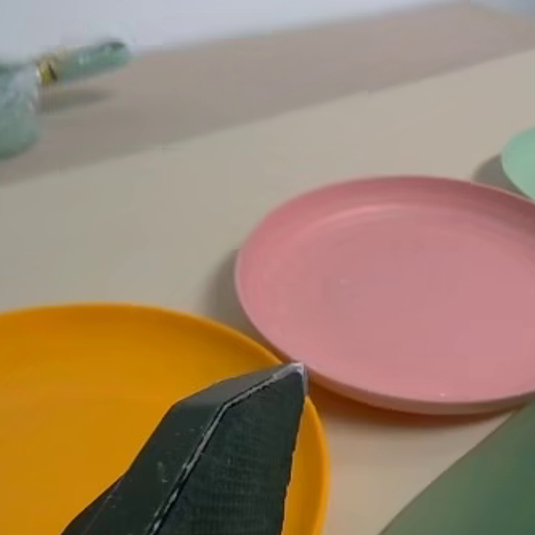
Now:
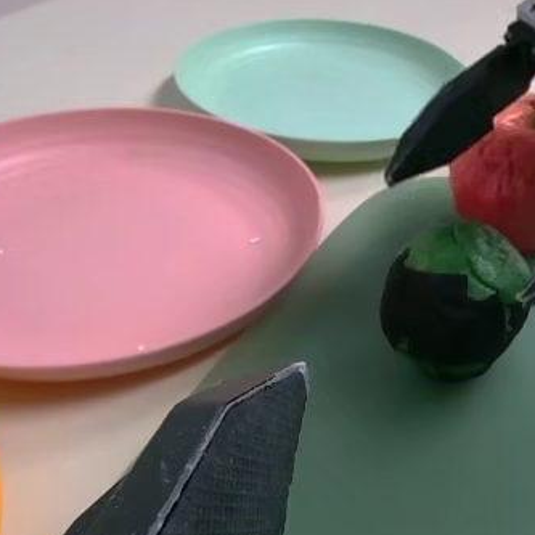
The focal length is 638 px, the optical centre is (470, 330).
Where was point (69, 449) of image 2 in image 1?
[368, 467]
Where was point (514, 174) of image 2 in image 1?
out of view
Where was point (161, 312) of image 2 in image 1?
[461, 366]
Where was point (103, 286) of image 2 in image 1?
[417, 331]
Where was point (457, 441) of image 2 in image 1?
out of view
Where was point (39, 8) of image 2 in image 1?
[401, 89]
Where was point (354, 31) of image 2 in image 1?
out of view
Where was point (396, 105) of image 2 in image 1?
out of view
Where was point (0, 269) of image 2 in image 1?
[342, 296]
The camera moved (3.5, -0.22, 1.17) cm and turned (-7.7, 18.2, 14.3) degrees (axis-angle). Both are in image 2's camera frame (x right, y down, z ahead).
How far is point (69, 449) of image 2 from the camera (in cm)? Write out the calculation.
In image 1: (368, 467)
Lens distortion: too large to triangulate
Depth by eye ≈ 22.2 cm
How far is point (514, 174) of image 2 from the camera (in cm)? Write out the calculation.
In image 1: out of view, so can't triangulate
Depth by eye ≈ 29.2 cm
